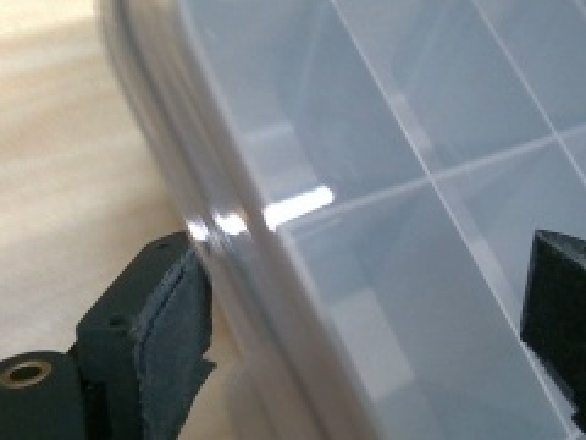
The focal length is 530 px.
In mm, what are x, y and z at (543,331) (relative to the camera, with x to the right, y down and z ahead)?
(49, 22, 100)

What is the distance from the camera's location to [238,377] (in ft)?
0.56

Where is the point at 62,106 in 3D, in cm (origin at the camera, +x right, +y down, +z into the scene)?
(-8.0, -3.9, 18.8)

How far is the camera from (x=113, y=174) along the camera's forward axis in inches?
7.24

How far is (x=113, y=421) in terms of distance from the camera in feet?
0.24

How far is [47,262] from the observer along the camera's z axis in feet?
0.55

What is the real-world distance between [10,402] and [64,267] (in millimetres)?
109

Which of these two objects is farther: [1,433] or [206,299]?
[206,299]

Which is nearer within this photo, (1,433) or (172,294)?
(1,433)

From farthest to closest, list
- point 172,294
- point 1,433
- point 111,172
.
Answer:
point 111,172, point 172,294, point 1,433

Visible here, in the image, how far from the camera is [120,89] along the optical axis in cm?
19.7

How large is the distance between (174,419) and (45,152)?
0.13 metres

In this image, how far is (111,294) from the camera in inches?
3.16

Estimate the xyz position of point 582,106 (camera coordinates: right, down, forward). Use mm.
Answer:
(113, -44, 200)

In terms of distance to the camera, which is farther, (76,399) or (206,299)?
(206,299)

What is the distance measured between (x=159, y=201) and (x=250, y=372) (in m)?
0.07

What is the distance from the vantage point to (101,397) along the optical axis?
2.83 inches

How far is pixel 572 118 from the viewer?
197mm

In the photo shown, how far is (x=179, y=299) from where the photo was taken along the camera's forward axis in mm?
87

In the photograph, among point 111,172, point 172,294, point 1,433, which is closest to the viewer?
point 1,433

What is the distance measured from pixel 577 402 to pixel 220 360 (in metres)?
0.11

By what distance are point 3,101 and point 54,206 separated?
42 millimetres

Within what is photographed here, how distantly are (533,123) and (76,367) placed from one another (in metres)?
0.18
